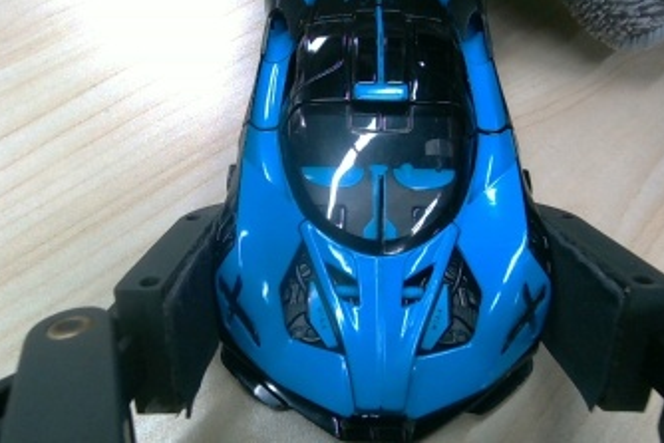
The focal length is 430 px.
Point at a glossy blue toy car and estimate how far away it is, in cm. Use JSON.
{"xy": [382, 291], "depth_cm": 7.5}
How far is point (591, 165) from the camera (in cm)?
12.5
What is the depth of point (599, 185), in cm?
12.1
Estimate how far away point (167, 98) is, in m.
0.139
